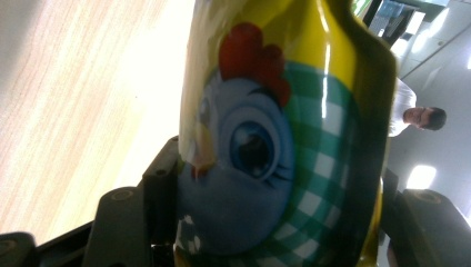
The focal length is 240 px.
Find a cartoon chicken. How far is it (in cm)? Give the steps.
Pixel: (236, 175)
Opposite edges: (195, 131), (293, 159)
Size in the image = √((293 − 195)² + (159 − 131)²) = 102 px
Physical size ≈ 2.9 cm
Distance from the camera = focal length × physical size ÷ size in the image = 240 × 2.9 ÷ 102 = 6.8 cm
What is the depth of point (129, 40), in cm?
19.9
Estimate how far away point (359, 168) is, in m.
0.061
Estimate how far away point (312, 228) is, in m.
0.063
